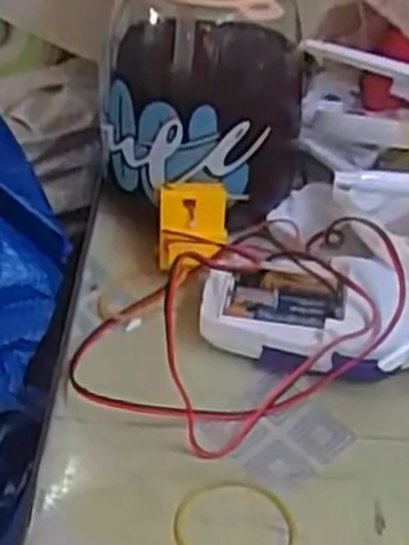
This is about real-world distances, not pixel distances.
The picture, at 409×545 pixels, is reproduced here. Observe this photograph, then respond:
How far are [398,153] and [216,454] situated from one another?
220 mm

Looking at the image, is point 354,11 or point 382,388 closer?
point 382,388

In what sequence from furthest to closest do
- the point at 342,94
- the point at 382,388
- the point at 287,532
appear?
the point at 342,94
the point at 382,388
the point at 287,532

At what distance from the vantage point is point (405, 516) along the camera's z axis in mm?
372

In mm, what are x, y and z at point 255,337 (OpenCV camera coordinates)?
(24, 31, 428)

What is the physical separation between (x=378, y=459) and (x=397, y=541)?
4.3 centimetres

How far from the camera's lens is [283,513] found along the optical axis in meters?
0.369

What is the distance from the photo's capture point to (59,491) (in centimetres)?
37.4

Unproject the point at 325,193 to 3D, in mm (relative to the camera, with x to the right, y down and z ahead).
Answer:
(69, -44, 537)

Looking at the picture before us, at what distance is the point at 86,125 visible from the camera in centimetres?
69.6

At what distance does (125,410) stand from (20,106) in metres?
0.389

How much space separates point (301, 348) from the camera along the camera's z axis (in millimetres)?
428

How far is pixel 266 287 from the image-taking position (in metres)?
0.451

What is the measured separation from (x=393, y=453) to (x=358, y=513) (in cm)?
4.0

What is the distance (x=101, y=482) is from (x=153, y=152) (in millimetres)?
193

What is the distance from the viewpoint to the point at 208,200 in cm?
48.3

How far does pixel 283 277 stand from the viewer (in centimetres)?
45.3

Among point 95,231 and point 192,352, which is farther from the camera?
point 95,231

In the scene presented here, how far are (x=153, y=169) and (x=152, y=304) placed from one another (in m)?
0.083

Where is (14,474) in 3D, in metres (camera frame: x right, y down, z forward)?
(-0.095, 0.100, 0.449)

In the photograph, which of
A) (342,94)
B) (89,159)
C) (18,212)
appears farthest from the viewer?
(89,159)

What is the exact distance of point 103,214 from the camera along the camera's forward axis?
1.750 ft
